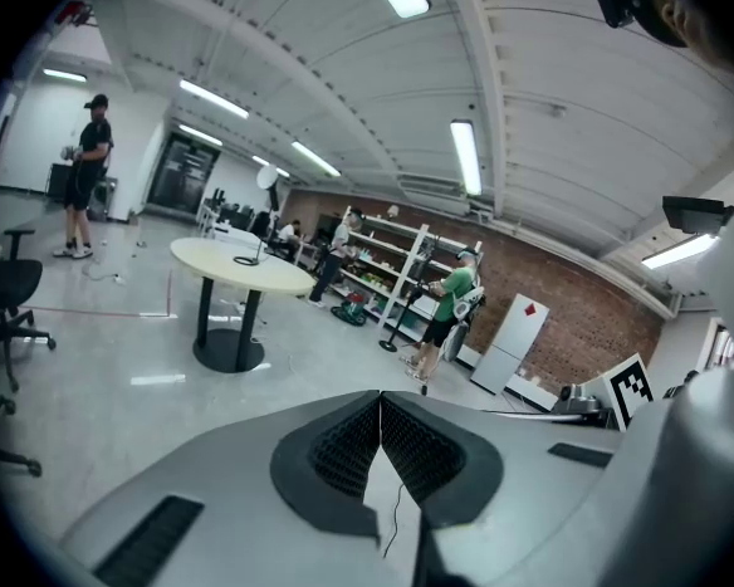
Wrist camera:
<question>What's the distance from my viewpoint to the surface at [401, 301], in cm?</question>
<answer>316.0 cm</answer>
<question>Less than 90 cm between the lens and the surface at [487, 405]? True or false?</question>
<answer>false</answer>
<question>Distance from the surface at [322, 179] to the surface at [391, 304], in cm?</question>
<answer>429.4 cm</answer>
